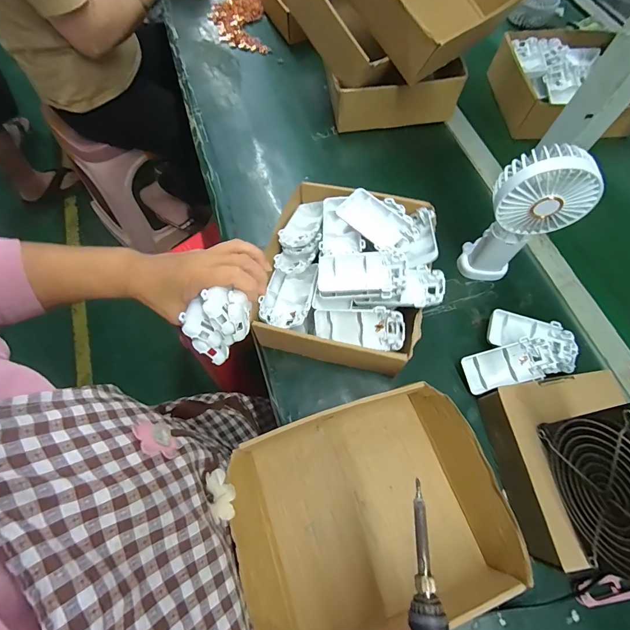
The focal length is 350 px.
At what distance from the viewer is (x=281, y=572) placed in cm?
33.4

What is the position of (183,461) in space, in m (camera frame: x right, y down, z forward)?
(-0.103, 0.115, 0.274)

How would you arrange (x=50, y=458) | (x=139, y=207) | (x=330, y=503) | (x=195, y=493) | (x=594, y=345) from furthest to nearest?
(x=139, y=207)
(x=594, y=345)
(x=330, y=503)
(x=195, y=493)
(x=50, y=458)

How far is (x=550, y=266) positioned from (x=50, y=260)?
60.6 centimetres

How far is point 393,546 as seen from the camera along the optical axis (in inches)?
13.34

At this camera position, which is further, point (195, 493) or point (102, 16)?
point (102, 16)

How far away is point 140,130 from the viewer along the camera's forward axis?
907 millimetres

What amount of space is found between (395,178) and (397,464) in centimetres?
47.8

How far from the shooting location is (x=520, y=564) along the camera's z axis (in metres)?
0.290

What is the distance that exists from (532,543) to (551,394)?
0.145 metres

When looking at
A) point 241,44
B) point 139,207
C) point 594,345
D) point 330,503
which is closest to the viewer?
point 330,503

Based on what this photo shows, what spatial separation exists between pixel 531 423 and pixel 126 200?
1180mm

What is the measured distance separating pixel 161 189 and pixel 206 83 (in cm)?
54.1

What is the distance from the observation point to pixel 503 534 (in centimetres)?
30.8

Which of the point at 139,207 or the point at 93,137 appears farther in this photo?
the point at 139,207

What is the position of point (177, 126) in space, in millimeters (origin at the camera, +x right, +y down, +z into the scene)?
(-362, -493, 916)

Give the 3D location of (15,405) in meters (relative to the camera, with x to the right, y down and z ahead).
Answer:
(-0.179, 0.054, 0.208)

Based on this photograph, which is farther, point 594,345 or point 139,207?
point 139,207

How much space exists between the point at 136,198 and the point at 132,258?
2.795 ft

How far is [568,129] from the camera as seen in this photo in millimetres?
386

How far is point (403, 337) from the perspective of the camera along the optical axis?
36.3 cm

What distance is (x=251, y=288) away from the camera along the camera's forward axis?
0.353 metres

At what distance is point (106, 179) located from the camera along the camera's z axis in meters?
1.006
